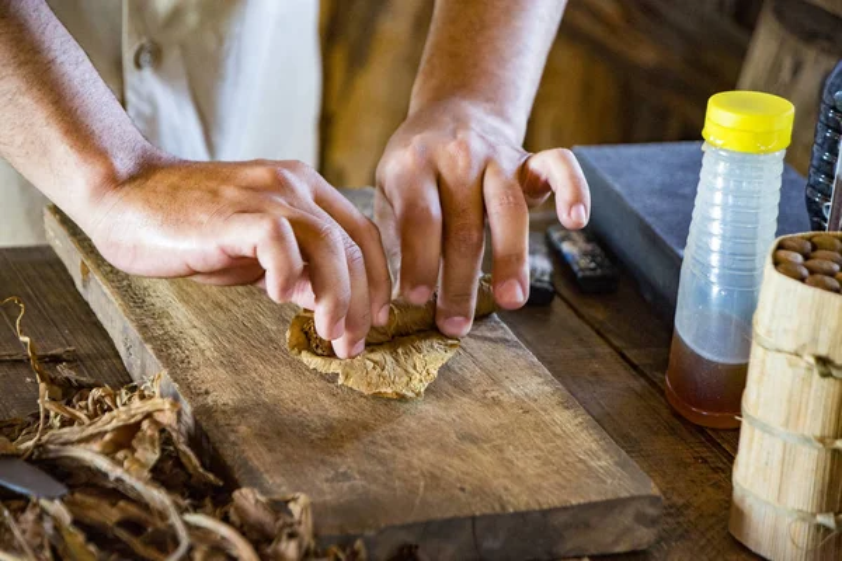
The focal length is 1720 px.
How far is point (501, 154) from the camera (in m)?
1.06
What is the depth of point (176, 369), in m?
0.99
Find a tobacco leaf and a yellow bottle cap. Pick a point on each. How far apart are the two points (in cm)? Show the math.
Tobacco leaf: at (388, 349), depth: about 100.3 cm
Yellow bottle cap: at (748, 122), depth: about 92.8 cm
Gap in the image plane: about 23.2 cm
Depth gap = 100.3 - 92.8 = 7.5 cm
Distance = sqrt(gap in the image plane^2 + depth gap^2) = sqrt(23.2^2 + 7.5^2) = 24.4 cm
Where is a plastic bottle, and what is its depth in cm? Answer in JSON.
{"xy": [726, 254], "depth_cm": 96.8}
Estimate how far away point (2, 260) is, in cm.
119.2
